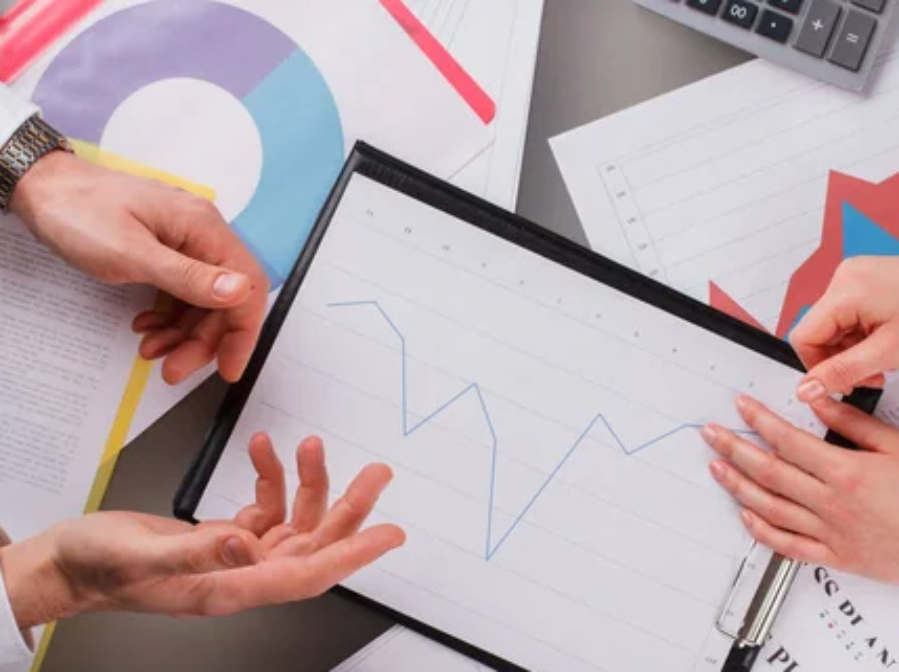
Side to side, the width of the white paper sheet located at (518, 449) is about 22.4 cm.
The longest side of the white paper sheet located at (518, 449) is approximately 31.5 cm.
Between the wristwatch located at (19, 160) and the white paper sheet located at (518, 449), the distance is 31.1 cm.
